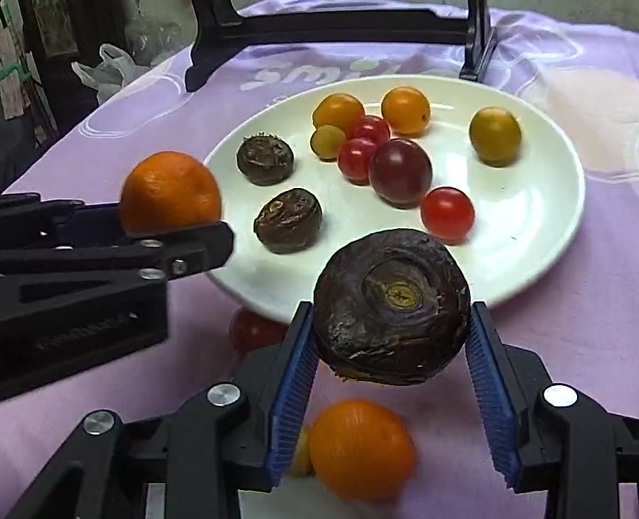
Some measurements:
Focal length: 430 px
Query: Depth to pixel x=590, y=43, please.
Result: 0.368 m.
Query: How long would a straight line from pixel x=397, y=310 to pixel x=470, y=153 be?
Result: 0.229 m.
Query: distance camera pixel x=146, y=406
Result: 0.223 m.
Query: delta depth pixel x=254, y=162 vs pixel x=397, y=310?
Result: 0.198 m.
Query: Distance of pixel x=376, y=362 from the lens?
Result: 0.107 m.
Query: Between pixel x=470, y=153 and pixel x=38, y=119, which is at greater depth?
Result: Pixel x=38, y=119.
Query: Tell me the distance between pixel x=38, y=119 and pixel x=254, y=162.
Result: 1.850 m.
